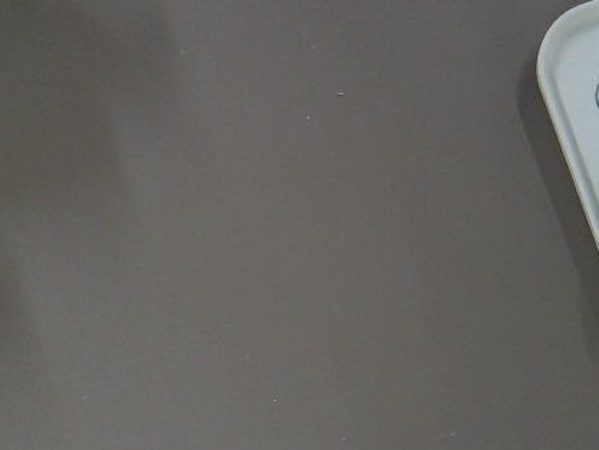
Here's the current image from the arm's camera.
How far away does the spot at pixel x=559, y=270 sit from the point where this was shot?

359 millimetres

Estimate the real-world distance between the spot at pixel x=559, y=270 and the spot at pixel x=39, y=0.

325 millimetres

What's the distance from my viewpoint to the spot at pixel x=201, y=443?

366 millimetres

What's the distance between the spot at pixel x=475, y=2 and the spot at pixel x=43, y=417?

332 millimetres

Roughly how far is the spot at pixel x=343, y=305 from the spot at pixel x=225, y=78 in the actual scene?

142 millimetres

What distance is the spot at pixel x=343, y=305 from the camera at?

365 millimetres

